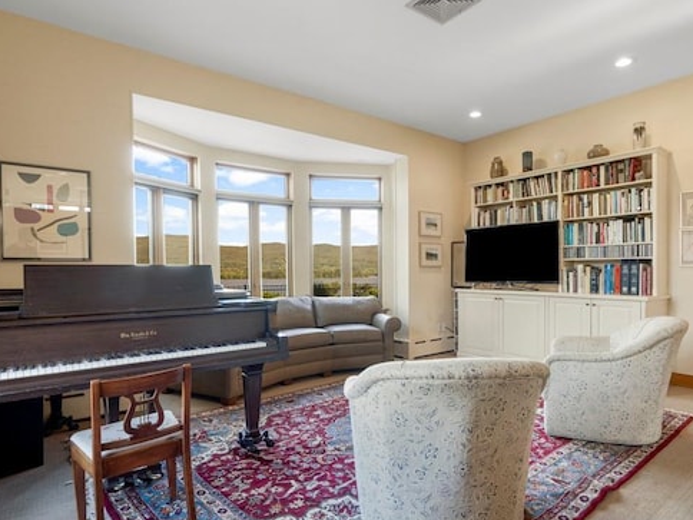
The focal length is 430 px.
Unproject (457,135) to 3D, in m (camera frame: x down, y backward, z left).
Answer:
(-1.76, -6.06, -1.59)

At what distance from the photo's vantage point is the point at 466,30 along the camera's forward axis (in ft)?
11.0

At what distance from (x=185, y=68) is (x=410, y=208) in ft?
9.94

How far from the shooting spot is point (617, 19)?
10.2 ft

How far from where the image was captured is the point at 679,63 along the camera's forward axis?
382 centimetres

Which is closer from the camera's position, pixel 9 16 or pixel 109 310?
pixel 109 310

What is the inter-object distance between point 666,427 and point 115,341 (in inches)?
151

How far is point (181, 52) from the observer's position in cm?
389

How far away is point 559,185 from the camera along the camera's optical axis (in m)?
4.89

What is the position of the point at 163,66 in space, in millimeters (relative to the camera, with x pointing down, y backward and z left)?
(-1696, -4002, 1591)

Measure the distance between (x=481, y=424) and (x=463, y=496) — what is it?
0.31 metres

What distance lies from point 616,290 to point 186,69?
4772 mm

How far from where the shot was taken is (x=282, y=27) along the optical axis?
3.42m

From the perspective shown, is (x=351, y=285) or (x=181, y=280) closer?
(x=181, y=280)

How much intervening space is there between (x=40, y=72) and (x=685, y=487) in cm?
509

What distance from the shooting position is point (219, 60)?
4.03m

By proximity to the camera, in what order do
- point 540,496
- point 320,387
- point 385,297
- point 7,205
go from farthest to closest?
point 385,297 > point 320,387 > point 7,205 > point 540,496

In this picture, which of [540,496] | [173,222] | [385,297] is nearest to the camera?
[540,496]

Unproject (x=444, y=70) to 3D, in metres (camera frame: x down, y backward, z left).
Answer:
(-1.79, -4.08, -0.94)

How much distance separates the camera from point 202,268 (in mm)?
2977

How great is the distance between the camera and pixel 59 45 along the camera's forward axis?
11.6ft

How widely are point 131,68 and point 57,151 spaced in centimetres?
93

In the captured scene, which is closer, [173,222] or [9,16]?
[9,16]
